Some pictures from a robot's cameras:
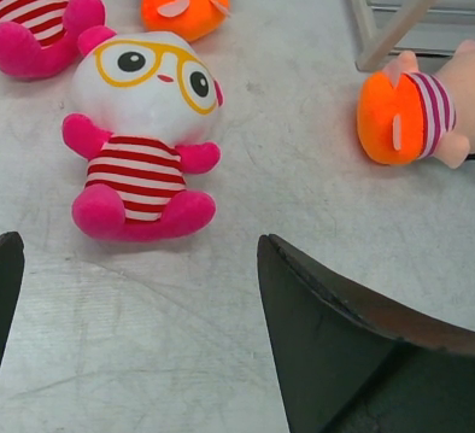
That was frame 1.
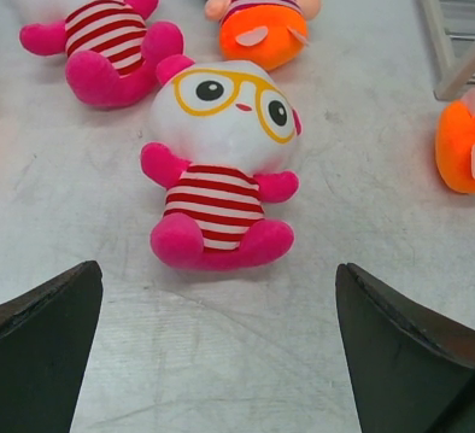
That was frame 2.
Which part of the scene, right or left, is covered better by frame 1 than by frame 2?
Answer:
right
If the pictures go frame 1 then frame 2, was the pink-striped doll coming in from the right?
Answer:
no
